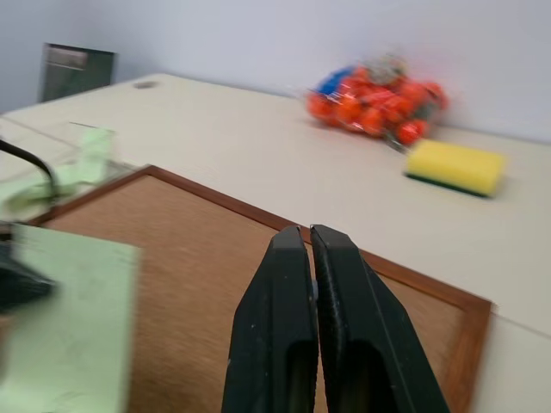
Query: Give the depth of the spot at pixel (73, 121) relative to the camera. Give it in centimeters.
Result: 60.5 cm
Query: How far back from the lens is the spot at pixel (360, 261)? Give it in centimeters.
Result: 7.5 cm
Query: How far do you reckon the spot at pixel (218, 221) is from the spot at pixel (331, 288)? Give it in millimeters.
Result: 267 mm
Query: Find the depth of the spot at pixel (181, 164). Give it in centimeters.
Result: 45.9 cm
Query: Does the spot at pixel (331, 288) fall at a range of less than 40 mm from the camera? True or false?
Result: false
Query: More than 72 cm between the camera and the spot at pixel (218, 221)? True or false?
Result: false
